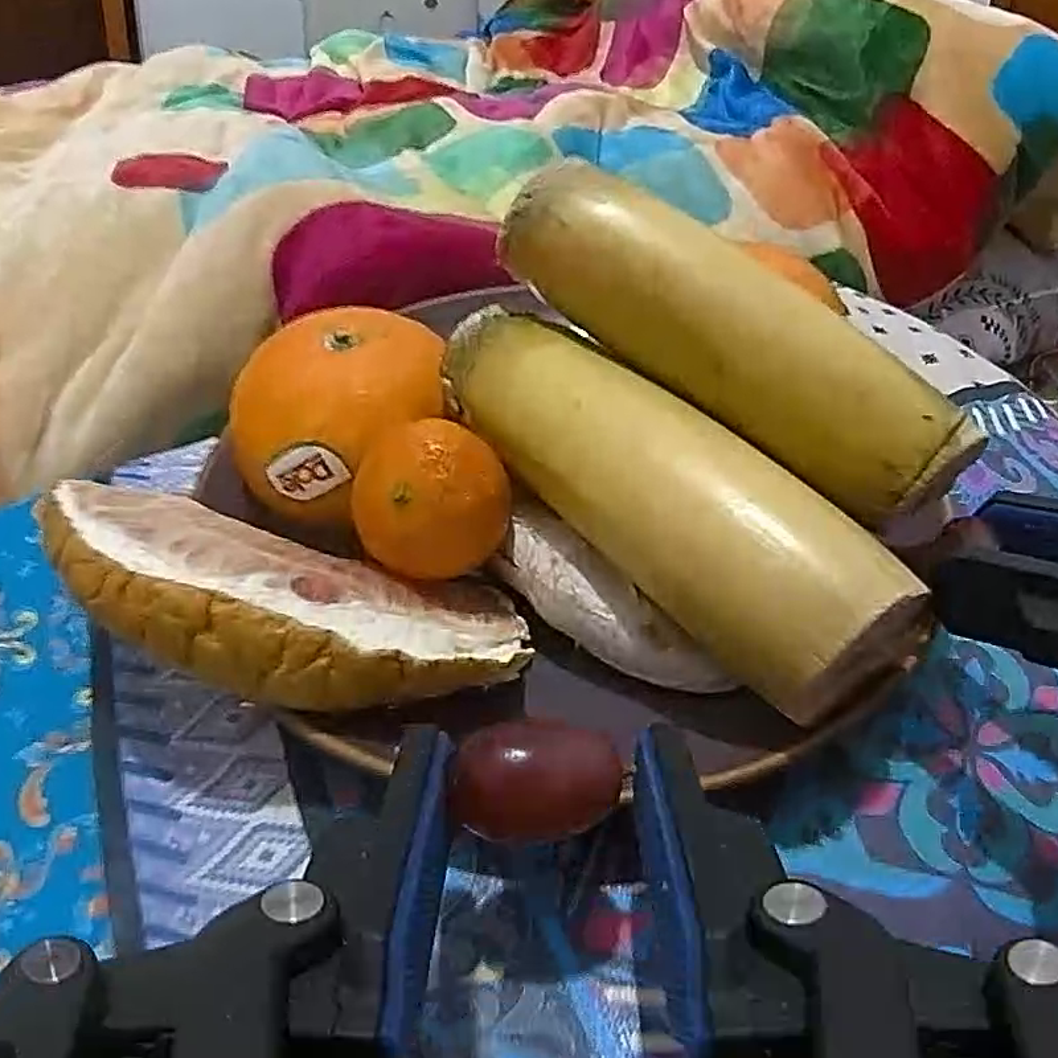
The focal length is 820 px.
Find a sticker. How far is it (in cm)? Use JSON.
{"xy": [307, 474], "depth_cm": 17.5}
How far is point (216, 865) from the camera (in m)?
0.144
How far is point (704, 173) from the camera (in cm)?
50.6
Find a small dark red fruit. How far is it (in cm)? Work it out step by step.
Pixel: (537, 779)
Endpoints: (536, 718), (536, 841)
Size in pixels = 841 - 718 = 123 px
True size ≈ 1.8 cm
Distance = focal length · true size / size in pixels = 820 · 1.8 / 123 = 12.0 cm
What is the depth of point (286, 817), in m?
0.151
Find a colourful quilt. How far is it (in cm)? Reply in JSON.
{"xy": [415, 142], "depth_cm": 53.1}
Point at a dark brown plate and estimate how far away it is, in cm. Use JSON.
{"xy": [720, 763], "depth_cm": 13.9}
